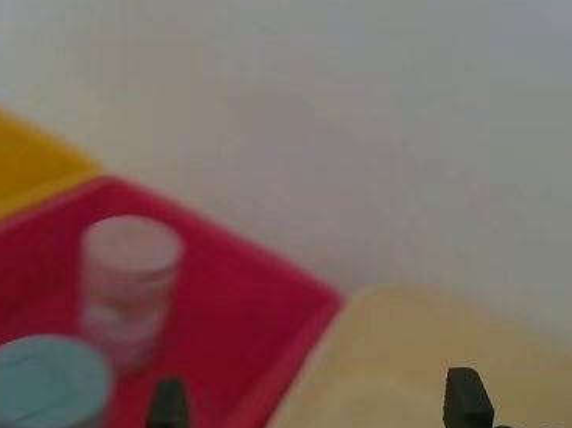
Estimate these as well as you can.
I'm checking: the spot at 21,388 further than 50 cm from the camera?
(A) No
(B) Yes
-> A
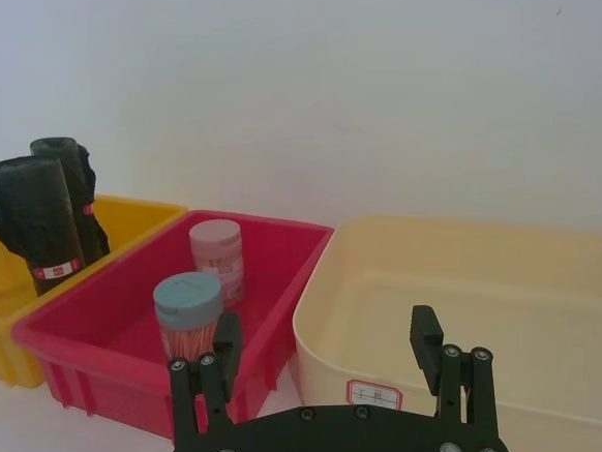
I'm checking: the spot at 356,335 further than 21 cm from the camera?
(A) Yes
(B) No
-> A
